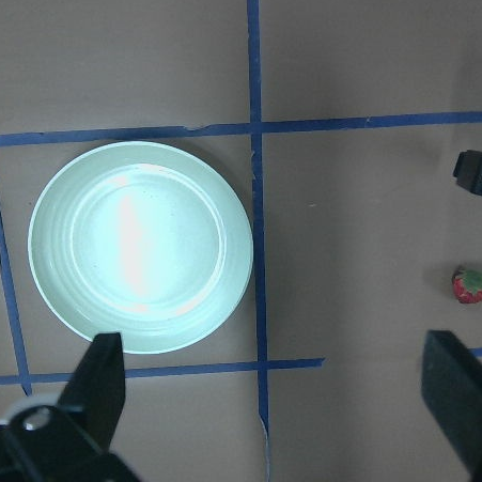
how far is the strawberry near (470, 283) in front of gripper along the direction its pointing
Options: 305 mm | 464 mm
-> 305 mm
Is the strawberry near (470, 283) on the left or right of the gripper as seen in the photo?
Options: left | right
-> right
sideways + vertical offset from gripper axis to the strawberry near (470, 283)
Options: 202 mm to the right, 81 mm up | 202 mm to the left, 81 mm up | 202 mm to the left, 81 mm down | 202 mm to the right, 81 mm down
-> 202 mm to the right, 81 mm down
